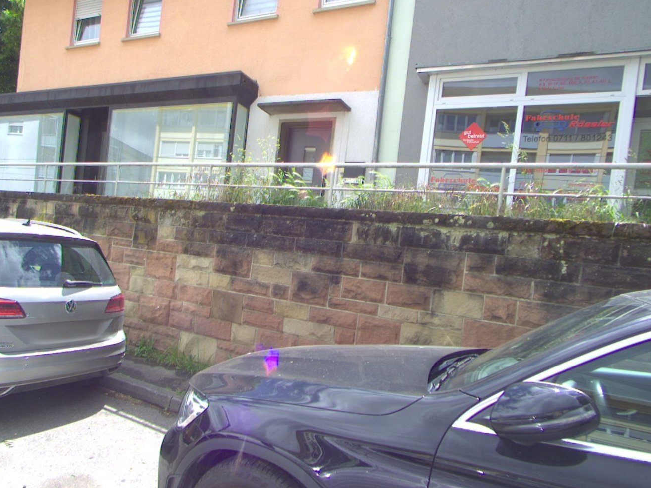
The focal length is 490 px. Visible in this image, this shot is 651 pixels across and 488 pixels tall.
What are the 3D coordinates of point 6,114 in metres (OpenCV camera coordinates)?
(-8.42, -3.29, 12.45)

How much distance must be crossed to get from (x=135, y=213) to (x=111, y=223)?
416 mm

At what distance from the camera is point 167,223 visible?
5.67m

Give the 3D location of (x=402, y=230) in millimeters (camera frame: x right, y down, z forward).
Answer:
(669, -106, 4436)

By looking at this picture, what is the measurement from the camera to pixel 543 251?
13.0 ft

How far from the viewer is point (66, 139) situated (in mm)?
11647

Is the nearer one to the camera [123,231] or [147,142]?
[123,231]

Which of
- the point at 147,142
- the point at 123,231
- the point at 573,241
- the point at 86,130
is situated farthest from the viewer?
the point at 86,130

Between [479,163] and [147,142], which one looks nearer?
[479,163]

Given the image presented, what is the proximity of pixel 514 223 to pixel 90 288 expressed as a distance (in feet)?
11.6

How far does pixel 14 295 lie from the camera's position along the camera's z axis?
11.3 ft

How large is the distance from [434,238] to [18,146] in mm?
12741

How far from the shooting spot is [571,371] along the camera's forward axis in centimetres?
280

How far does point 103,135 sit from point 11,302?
9706 mm

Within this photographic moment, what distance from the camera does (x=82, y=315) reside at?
12.8 feet

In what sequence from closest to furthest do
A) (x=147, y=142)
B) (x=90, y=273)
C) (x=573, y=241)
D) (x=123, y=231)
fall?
1. (x=573, y=241)
2. (x=90, y=273)
3. (x=123, y=231)
4. (x=147, y=142)

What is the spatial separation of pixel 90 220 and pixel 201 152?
4.05 m

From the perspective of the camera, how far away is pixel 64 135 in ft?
37.9

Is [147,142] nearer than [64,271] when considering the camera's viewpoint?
No

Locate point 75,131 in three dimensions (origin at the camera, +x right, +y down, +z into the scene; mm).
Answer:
(-6192, -2689, 11820)

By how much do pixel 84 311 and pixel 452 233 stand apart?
319 centimetres

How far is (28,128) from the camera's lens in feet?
39.8

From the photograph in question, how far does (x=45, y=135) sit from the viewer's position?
1184 centimetres
